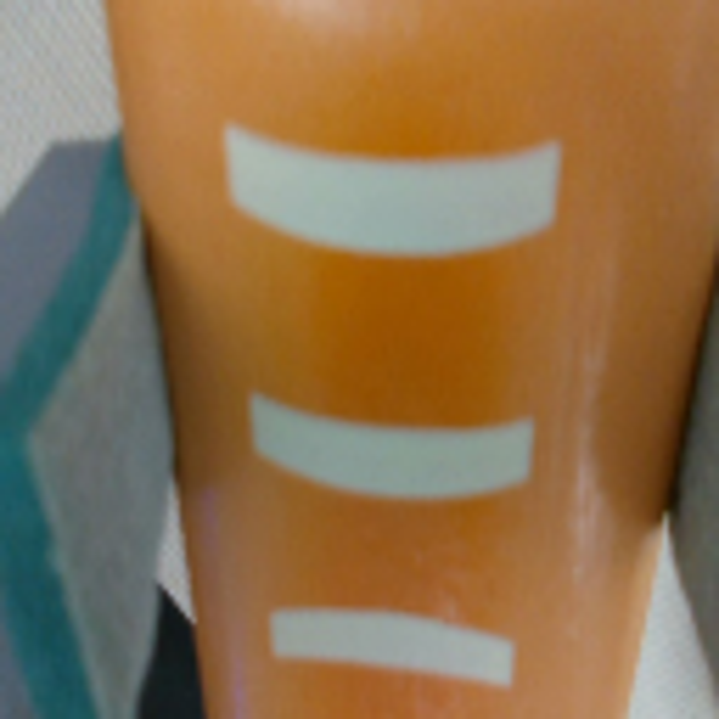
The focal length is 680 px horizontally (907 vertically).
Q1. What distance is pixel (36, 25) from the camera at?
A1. Roughly 0.122 m.

